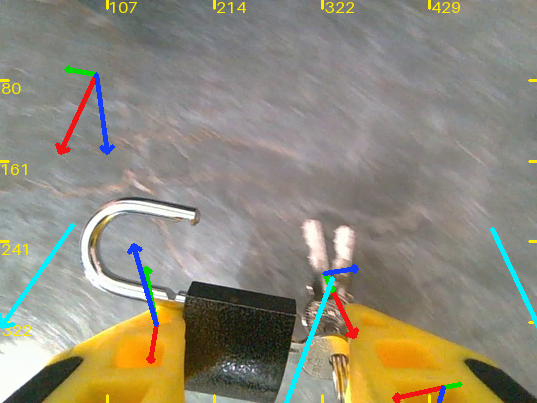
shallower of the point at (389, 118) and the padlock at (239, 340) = padlock at (239, 340)
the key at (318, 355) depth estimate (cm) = 8.8
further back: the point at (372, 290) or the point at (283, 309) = point at (372, 290)
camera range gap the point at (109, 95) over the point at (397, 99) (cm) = 3.4
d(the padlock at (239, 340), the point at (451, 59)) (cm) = 9.6
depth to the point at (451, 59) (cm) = 9.4
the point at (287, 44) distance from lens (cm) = 10.9
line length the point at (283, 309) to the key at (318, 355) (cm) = 2.2
